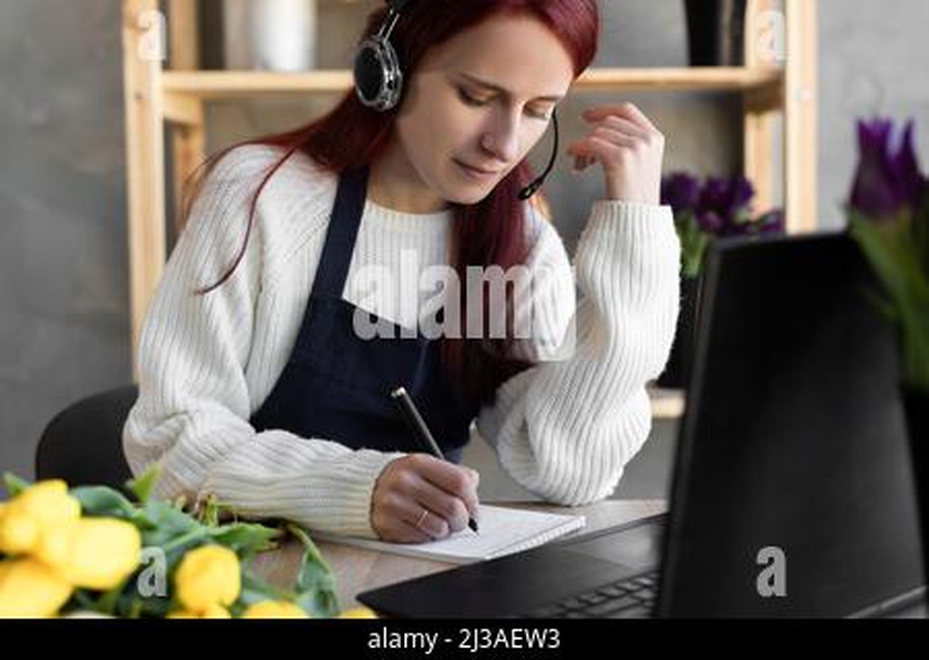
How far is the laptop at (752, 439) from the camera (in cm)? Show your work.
Endpoints: (360, 595), (924, 595)
Actual size ≈ 24.3 cm
Size in the image = 924 - 360 = 564 px
Focal length ≈ 1190 px
Depth = focal length · actual size / size in the image = 1190 · 24.3 / 564 = 51.3 cm
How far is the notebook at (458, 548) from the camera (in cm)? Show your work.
Endpoints: (312, 535), (585, 517)
Actual size ≈ 21.7 cm
Size in the image = √((585 - 312)² + (535 - 517)²) = 274 px
Depth = focal length · actual size / size in the image = 1190 · 21.7 / 274 = 94.2 cm
